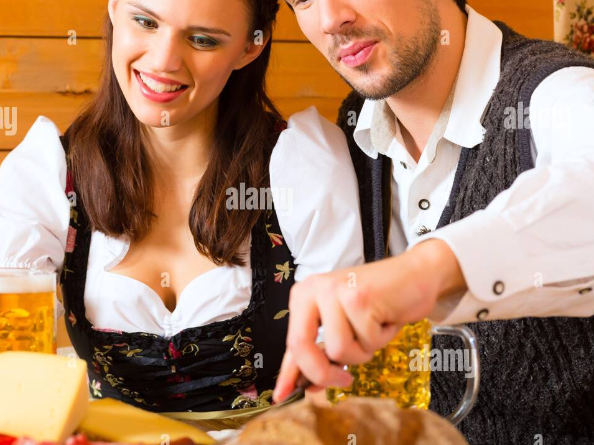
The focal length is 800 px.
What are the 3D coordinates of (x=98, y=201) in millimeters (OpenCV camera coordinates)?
(-312, -34, 1249)

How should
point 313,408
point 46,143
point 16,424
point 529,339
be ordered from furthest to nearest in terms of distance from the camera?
point 46,143
point 529,339
point 16,424
point 313,408

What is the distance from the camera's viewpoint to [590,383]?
1108 millimetres

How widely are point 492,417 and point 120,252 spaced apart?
62cm

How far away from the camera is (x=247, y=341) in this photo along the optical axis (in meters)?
1.25

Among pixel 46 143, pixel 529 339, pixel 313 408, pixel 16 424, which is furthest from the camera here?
pixel 46 143

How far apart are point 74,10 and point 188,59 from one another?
779 mm

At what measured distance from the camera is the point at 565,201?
2.29 ft

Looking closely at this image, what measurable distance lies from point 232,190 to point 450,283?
0.73 metres

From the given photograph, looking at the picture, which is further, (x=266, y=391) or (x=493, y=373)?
(x=266, y=391)

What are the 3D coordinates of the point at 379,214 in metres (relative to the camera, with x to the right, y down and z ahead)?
(0.13, -0.01, 1.24)

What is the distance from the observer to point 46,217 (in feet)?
4.01

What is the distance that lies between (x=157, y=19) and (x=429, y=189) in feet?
1.60

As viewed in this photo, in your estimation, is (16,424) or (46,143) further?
(46,143)

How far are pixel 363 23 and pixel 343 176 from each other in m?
0.23

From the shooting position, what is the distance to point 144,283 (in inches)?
49.2

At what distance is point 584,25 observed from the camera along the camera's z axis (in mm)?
1738

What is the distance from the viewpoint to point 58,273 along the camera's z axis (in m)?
1.27

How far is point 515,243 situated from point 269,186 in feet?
2.34

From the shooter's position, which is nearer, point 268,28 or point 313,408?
point 313,408

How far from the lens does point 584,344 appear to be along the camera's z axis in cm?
109

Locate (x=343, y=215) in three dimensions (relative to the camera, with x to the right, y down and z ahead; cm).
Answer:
(7, -1, 123)

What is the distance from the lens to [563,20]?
177 centimetres
